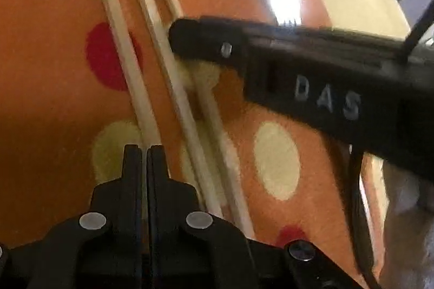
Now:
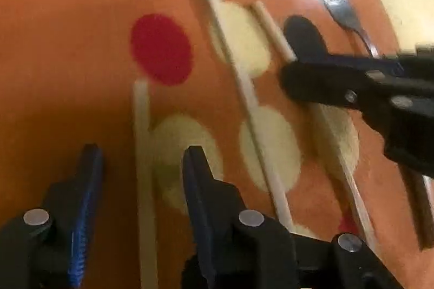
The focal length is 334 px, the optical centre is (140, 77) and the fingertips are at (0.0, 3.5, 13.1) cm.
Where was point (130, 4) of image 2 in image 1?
[89, 10]
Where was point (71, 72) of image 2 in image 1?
[24, 70]
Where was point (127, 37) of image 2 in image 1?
[82, 42]
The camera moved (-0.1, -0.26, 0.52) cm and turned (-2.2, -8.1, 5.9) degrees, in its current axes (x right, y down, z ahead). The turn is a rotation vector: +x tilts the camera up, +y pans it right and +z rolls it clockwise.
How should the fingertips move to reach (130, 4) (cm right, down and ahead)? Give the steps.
Match in image 1: (89, 10)
Lens distortion: small
Without the rotation = (89, 10) rotated by (2.2, 8.1, -5.9) degrees = (129, 1)
Shift in y = 1 - 4 = -3 px, too small to triangulate
Estimated depth ≈ 15.8 cm
Right of the camera = (x - centre x) × depth / focal length = (130 - 140) × 15.8 / 334 = -0.5 cm
Down from the camera = (y - centre y) × depth / focal length = (4 - 77) × 15.8 / 334 = -3.5 cm
From the fingertips = (right, down, depth) - fingertips = (-0.5, -3.5, 15.8) - (0.0, 3.5, 13.1) = (-0.5, -7.0, 2.7) cm
Between the fingers? no
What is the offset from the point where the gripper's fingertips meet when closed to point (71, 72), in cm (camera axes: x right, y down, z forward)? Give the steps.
Match in image 1: (24, 70)
Lens distortion: small
Without the rotation = (24, 70) rotated by (2.2, 8.1, -5.9) degrees = (74, 67)
Shift in y = 67 - 72 = -5 px, too small to triangulate
Estimated depth ≈ 14.1 cm
Right of the camera = (x - centre x) × depth / focal length = (71 - 140) × 14.1 / 334 = -2.9 cm
Down from the camera = (y - centre y) × depth / focal length = (72 - 77) × 14.1 / 334 = -0.2 cm
From the fingertips = (right, down, depth) - fingertips = (-2.9, -0.2, 14.1) - (0.0, 3.5, 13.1) = (-2.9, -3.7, 1.0) cm
Between the fingers? no
